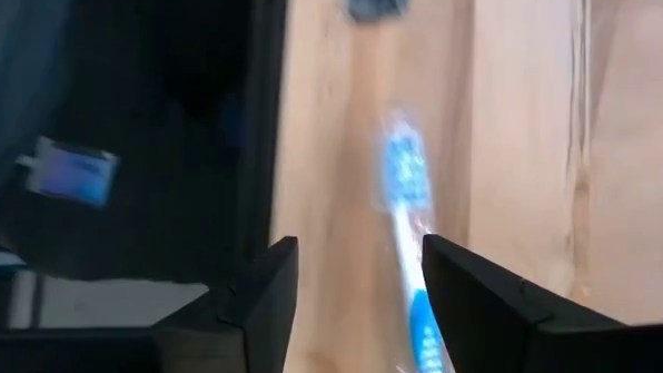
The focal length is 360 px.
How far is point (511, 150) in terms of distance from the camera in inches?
5.98

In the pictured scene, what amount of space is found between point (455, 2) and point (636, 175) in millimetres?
105

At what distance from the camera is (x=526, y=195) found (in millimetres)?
148

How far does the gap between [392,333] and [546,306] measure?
0.11m

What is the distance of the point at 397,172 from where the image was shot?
0.16 meters

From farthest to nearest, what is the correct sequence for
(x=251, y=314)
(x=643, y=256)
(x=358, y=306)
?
1. (x=358, y=306)
2. (x=643, y=256)
3. (x=251, y=314)

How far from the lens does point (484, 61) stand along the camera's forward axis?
160mm

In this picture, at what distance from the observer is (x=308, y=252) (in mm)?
179

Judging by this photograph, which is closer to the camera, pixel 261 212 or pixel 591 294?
pixel 591 294

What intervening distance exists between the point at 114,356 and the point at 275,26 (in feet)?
0.66

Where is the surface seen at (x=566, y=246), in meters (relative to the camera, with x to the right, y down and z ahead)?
(0.092, 0.024, 0.140)

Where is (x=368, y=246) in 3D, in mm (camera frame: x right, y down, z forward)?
(17, 28, 169)

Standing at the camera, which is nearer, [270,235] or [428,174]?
[428,174]

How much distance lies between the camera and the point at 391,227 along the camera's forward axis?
166mm

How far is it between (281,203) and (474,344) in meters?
0.13

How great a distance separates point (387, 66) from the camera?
177mm

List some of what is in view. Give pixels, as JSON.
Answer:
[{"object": "clear-wrapped blue-and-white toothbrush", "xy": [407, 236]}]

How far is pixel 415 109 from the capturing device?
169 mm
